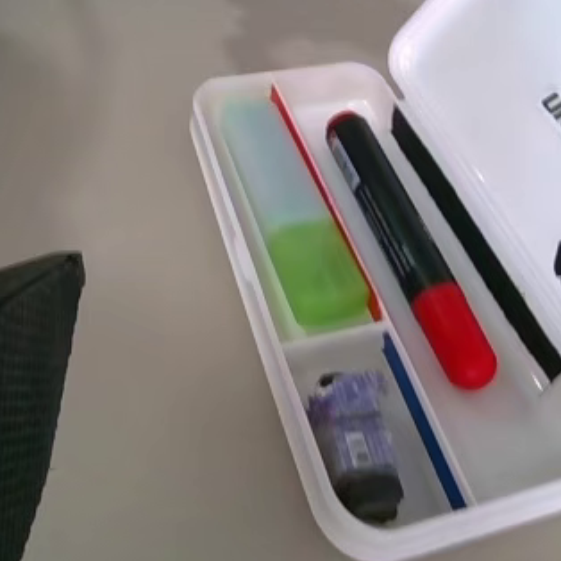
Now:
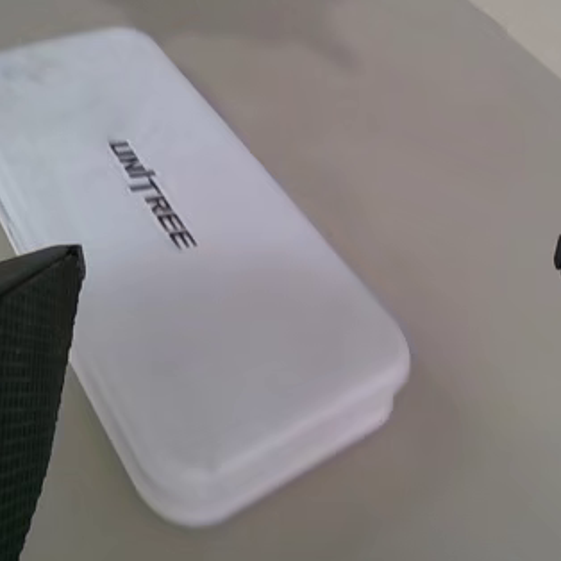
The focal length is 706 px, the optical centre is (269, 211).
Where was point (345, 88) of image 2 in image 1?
hidden
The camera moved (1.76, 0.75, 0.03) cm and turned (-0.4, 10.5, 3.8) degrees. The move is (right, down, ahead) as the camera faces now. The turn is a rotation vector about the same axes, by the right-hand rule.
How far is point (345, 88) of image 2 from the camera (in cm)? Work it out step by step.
Match in image 1: hidden, so can't triangulate
Depth by eye ≈ 34.1 cm
